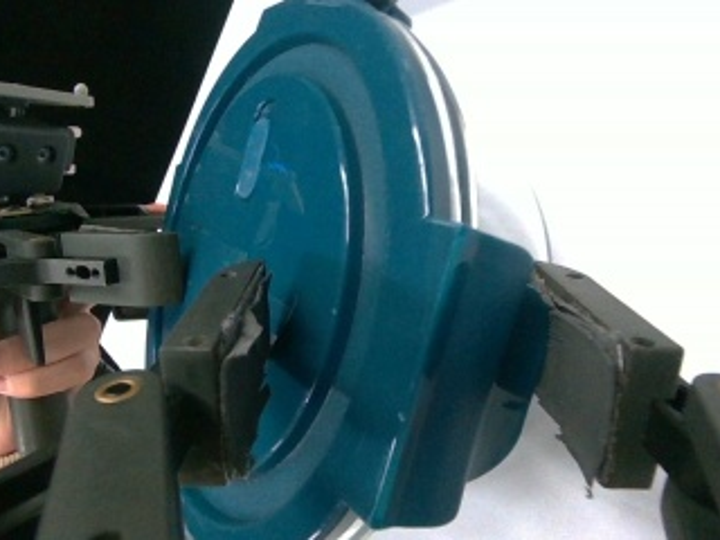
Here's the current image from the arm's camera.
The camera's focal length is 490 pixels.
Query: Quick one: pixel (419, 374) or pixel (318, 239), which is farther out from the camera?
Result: Pixel (318, 239)
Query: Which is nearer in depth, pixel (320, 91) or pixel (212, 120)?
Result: Pixel (320, 91)
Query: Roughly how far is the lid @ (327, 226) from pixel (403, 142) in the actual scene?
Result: ~2.2 cm
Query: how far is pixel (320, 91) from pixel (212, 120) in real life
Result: ~7.9 cm
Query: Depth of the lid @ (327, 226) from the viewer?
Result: ~9.1 cm
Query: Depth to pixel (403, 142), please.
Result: ~8.0 cm
